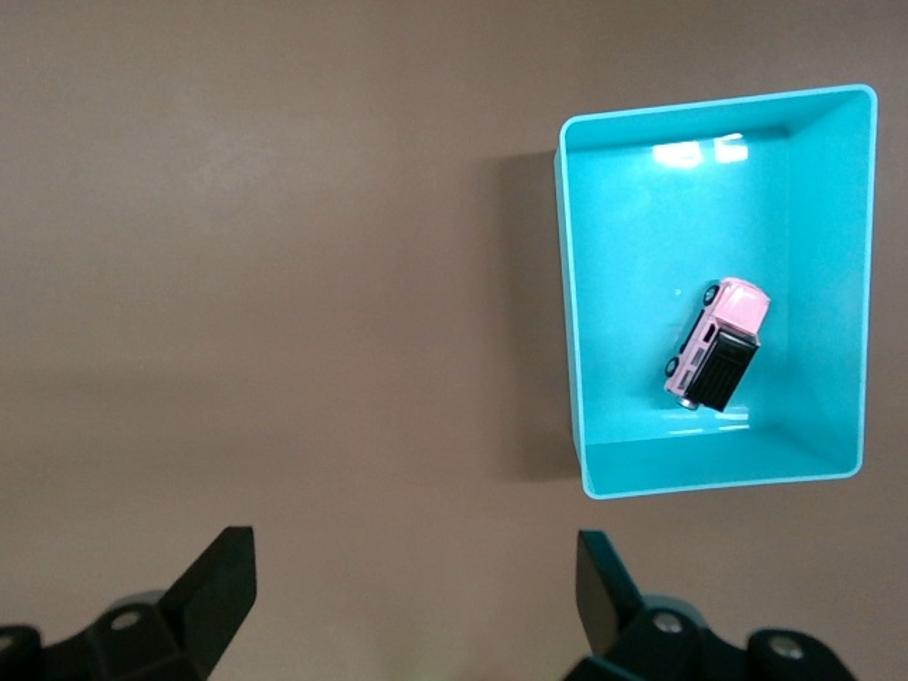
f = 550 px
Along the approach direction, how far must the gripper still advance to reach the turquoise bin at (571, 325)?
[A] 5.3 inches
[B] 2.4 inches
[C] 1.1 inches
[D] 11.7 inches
[D] 11.7 inches
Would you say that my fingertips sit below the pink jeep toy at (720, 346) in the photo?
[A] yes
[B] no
[A] yes
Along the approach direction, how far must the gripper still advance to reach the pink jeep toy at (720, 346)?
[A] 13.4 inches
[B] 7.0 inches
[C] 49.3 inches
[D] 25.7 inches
[A] 13.4 inches
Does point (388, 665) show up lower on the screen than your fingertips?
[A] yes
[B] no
[A] yes
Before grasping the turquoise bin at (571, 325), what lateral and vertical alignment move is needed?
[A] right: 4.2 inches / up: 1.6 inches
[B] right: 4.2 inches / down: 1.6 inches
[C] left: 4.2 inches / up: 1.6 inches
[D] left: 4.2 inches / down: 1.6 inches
[A] right: 4.2 inches / up: 1.6 inches
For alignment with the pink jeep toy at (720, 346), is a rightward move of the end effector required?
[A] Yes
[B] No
[A] Yes
